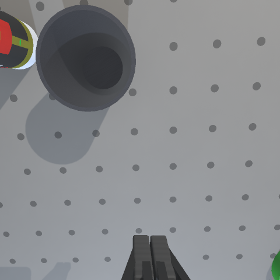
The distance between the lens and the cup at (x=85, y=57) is 22.3 cm.
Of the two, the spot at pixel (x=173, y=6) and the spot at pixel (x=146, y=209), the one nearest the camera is the spot at pixel (x=173, y=6).
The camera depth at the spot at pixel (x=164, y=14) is 21.8 cm.
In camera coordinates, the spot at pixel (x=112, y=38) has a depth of 18.1 cm.
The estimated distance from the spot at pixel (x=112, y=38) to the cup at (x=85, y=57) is 5.4 cm.
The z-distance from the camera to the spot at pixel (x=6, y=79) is 23.0 cm.
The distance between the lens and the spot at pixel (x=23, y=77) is 23.0 cm.
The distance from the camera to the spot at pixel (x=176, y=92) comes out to 23.8 cm.
